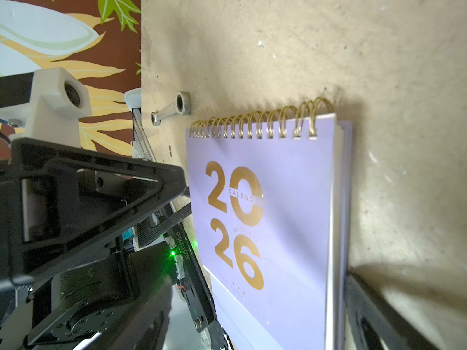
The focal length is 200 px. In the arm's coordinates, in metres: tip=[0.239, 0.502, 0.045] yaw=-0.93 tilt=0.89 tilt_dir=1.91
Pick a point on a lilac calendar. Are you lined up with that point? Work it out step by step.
Lilac calendar: pixel (269, 218)
Where the gripper would land if it went straight down: (288, 266)
Gap right in the image ≈ -0.015 m
Gap up in the image ≈ 0.022 m
Image right, in the arm's axes = (cos(yaw), sin(yaw)) = (cos(-0.93), sin(-0.93)) = (0.598, -0.802)
Image up, in the arm's axes = (-sin(yaw), cos(yaw)) = (0.802, 0.598)
Move = gap right × image right + gap up × image up = -0.015 × (0.598, -0.802) + 0.022 × (0.802, 0.598) = (0.009, 0.025) m
Goal = tip + move = (0.239, 0.502) + (0.009, 0.025) = (0.248, 0.527) m
Distance to move = √(0.009² + 0.025²) = 0.027 m
Lined up (within 0.02 m)? 0.027 ≥ 0.02, so no
